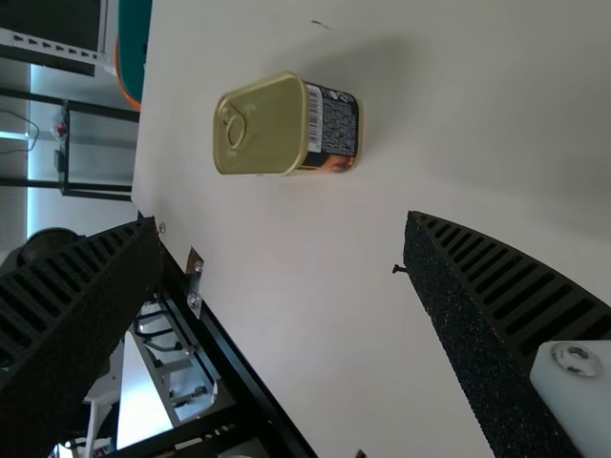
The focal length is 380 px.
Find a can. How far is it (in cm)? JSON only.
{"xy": [283, 124], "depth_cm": 21.5}
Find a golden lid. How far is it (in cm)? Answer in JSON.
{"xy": [260, 118], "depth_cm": 23.2}
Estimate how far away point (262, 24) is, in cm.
31.0
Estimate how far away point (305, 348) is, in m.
0.28
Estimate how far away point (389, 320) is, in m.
0.22
